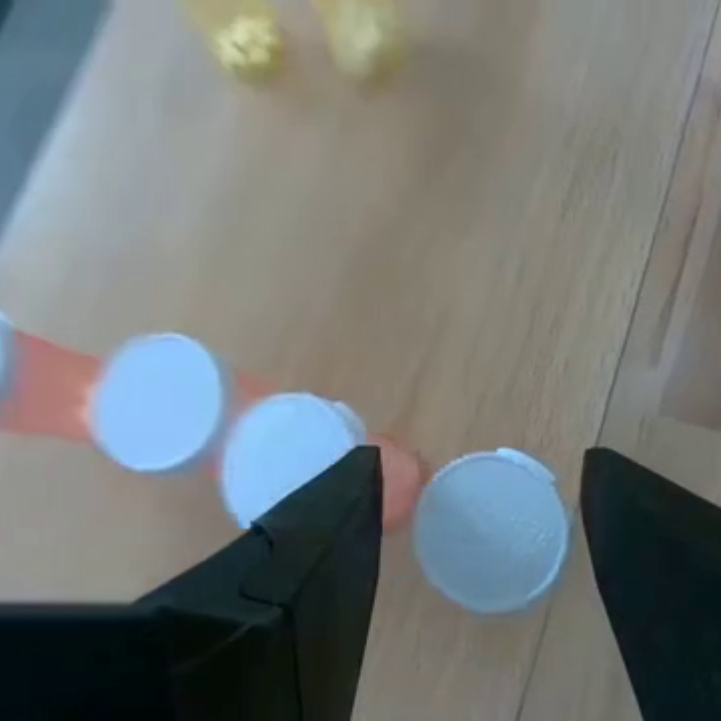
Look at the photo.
Measured from the camera, the white cap near (x=491, y=519) is 0.110 m away.
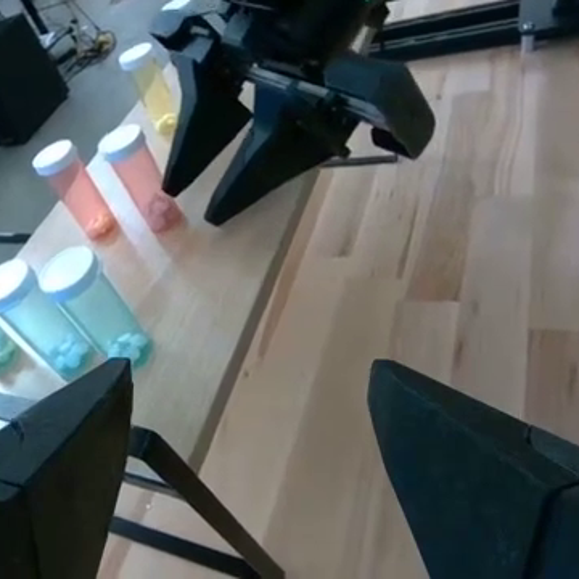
Measured from the camera, the white cap near (x=69, y=274) is 0.220 m away.
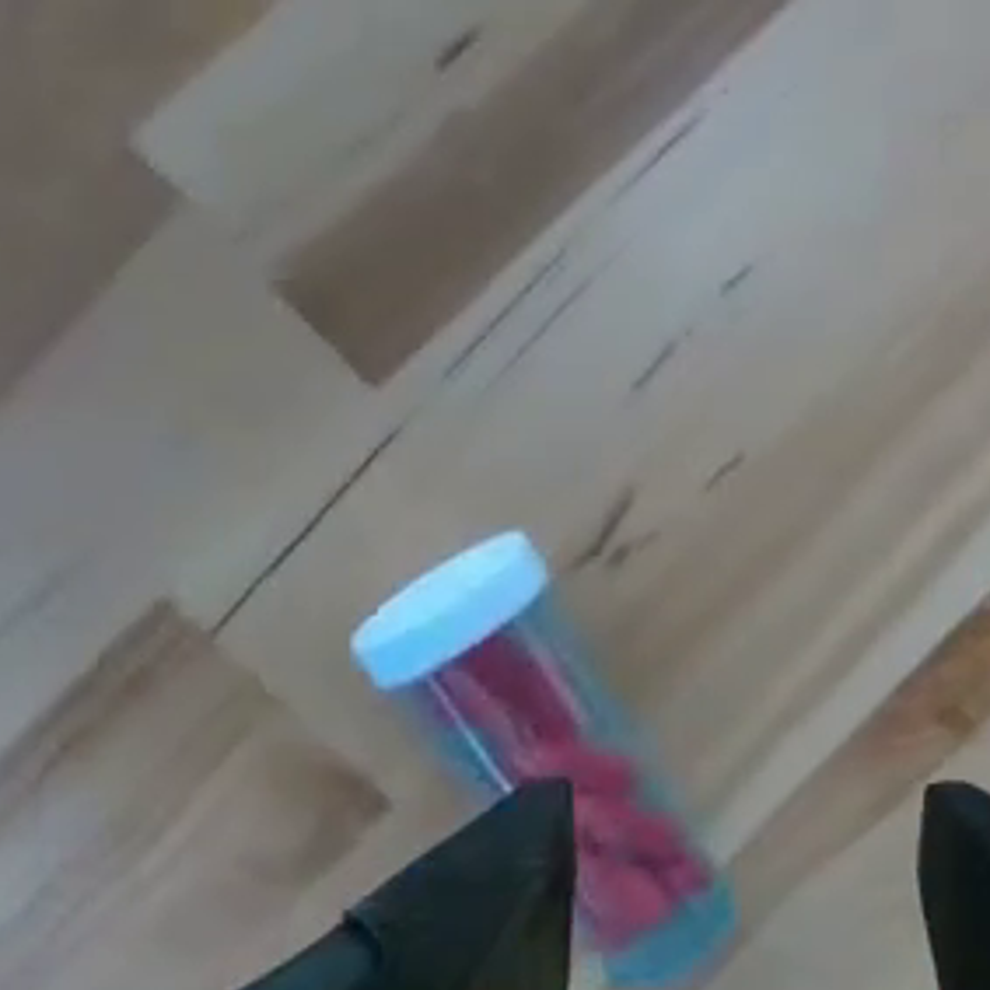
Measured from the camera, the white cap is 0.147 m away.
